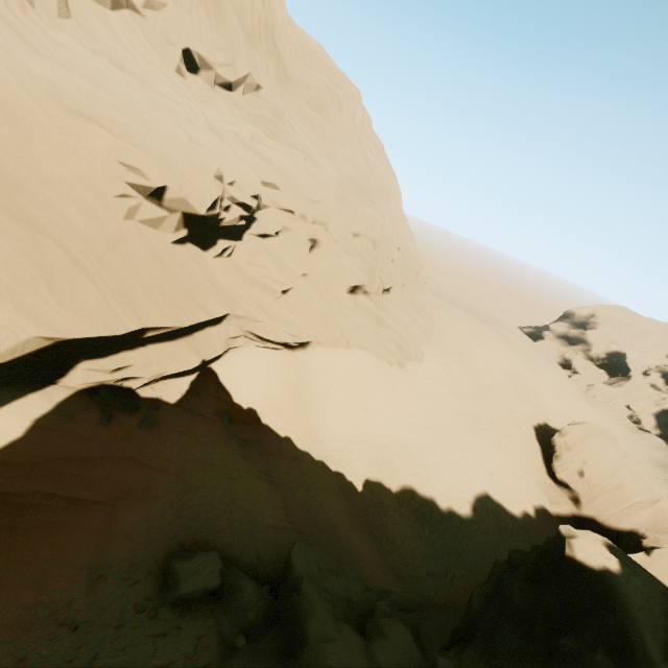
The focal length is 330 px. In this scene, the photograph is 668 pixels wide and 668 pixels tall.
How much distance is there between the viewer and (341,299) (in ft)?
81.3

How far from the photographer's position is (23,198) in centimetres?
895

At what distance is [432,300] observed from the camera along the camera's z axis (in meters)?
51.6

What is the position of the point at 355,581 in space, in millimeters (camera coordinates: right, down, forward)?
(721, 8355, 11258)

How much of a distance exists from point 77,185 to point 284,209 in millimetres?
10841

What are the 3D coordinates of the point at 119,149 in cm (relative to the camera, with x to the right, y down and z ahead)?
(-685, -589, 1067)

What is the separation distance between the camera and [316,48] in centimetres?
2622

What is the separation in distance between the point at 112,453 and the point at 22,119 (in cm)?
1045

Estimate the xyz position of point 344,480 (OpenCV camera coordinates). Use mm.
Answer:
(640, 8569, 19516)

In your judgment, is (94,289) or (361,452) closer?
(94,289)

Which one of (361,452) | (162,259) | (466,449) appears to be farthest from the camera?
(466,449)

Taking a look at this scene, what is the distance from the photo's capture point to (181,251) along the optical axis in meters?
14.4

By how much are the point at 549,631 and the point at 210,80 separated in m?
25.8

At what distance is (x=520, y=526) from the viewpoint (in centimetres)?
2338

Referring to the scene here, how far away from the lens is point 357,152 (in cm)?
2792

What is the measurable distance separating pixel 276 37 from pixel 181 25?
911cm

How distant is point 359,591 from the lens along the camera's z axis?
1103 cm

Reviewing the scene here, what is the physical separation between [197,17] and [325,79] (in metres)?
12.3

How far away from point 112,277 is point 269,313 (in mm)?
8885

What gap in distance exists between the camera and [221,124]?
1708 cm

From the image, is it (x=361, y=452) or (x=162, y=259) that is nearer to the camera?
(x=162, y=259)

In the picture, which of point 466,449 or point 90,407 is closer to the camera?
point 90,407

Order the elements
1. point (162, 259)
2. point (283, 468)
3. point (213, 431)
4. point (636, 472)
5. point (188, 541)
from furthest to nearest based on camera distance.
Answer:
point (636, 472) → point (283, 468) → point (213, 431) → point (162, 259) → point (188, 541)
